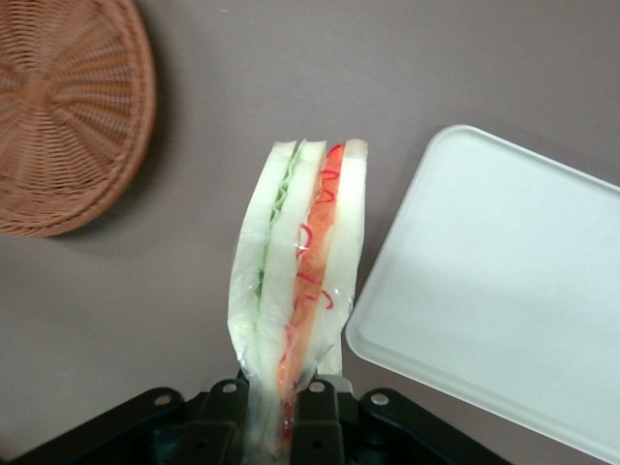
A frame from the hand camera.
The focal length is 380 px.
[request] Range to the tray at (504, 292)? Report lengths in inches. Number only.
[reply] 15.4
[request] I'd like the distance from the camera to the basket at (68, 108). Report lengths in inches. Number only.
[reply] 15.4
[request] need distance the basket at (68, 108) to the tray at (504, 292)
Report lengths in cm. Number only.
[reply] 49.5
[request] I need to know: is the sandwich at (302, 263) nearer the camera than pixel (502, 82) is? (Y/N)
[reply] Y
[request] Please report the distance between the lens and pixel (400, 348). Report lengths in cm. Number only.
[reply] 41.4
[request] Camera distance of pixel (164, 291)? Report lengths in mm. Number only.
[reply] 434
